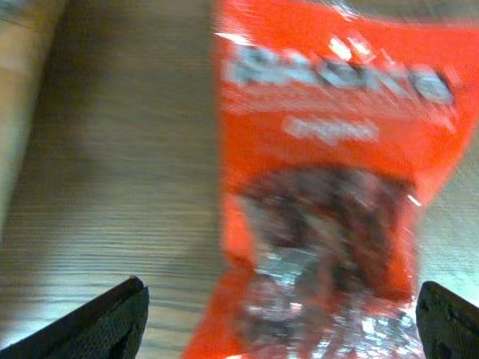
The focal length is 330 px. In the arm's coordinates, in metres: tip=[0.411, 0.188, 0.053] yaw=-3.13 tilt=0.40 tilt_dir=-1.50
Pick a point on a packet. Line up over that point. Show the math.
Packet: pixel (355, 91)
Going straight down, the gripper lands at: (282, 263)
Error right in the image ≈ 0.030 m
Error up in the image ≈ 0.072 m
Image right, in the arm's axes = (cos(yaw), sin(yaw)) = (cos(-3.13), sin(-3.13)) = (-1.000, -0.012)
Image up, in the arm's axes = (-sin(yaw), cos(yaw)) = (0.012, -1.000)
Move = error right · image right + error up · image up = 0.030 · (-1.000, -0.012) + 0.072 · (0.012, -1.000) = (-0.029, -0.072) m
Target = tip + move = (0.411, 0.188) + (-0.029, -0.072) = (0.382, 0.116) m
Distance to move = √((-0.029)² + (-0.072)²) = 0.078 m
Lined up before moving (within 0.02 m)? 0.078 ≥ 0.02, so no
